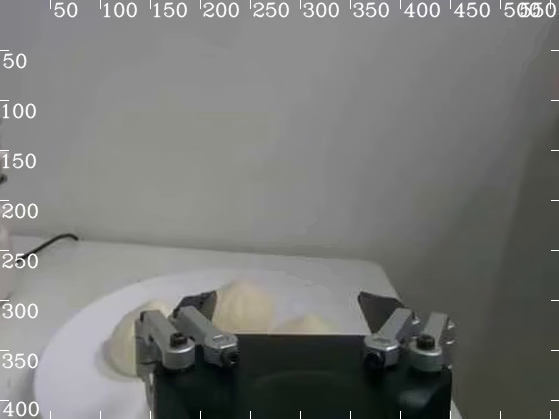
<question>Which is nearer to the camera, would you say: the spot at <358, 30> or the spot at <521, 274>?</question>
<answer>spot at <358, 30></answer>
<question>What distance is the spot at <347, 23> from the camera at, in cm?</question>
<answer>57.0</answer>
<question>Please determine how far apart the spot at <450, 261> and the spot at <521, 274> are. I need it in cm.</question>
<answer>13.2</answer>
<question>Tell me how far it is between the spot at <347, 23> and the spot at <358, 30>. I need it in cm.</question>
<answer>1.9</answer>
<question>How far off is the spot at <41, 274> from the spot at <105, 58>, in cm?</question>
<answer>35.2</answer>
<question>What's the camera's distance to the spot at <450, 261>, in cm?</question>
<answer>66.7</answer>
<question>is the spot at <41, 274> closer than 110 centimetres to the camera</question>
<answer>yes</answer>
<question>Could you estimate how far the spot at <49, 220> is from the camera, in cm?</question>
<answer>68.9</answer>
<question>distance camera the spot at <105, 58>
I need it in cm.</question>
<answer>59.9</answer>
